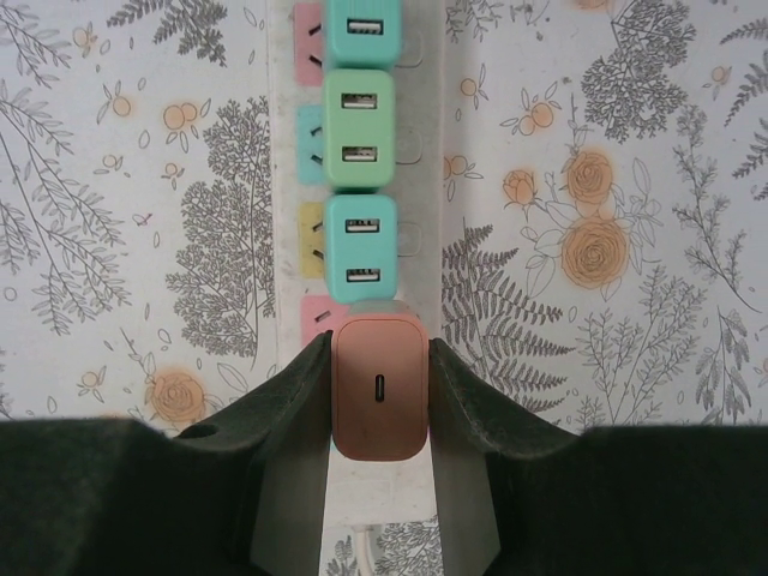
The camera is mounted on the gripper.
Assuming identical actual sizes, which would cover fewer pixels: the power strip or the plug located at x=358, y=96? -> the power strip
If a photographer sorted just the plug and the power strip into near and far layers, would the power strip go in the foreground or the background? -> the background
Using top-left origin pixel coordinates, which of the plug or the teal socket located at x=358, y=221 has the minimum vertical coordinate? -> the plug
